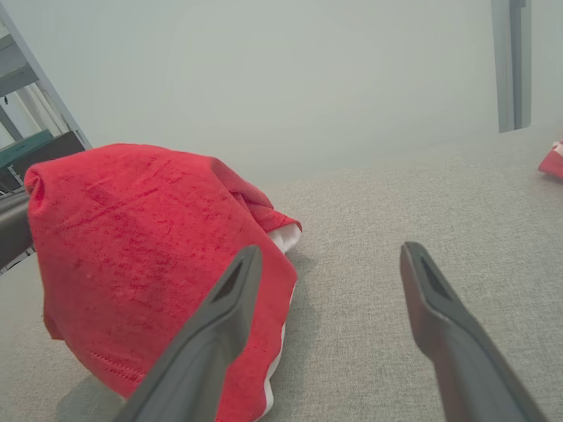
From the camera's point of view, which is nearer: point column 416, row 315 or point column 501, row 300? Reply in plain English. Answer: Point column 416, row 315 is closer to the camera.
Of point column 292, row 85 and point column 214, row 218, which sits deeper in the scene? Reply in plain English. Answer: That's point column 292, row 85.
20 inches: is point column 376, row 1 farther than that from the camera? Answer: yes
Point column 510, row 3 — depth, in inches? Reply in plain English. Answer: It's roughly 21.8 inches from the lens.
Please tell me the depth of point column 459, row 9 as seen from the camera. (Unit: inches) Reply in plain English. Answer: Maybe 22.7 inches.
